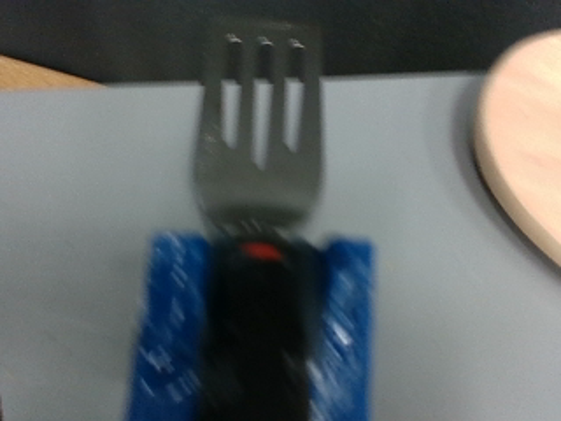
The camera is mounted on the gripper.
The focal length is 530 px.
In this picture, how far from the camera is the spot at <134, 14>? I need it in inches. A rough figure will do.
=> approx. 16 in
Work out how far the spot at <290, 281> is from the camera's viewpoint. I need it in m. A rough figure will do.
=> approx. 0.12 m
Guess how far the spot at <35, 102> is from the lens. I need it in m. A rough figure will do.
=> approx. 0.17 m
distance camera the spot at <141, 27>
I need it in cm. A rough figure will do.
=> approx. 41 cm
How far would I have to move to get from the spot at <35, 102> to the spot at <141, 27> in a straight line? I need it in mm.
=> approx. 256 mm
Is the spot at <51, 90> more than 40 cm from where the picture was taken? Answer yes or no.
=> no
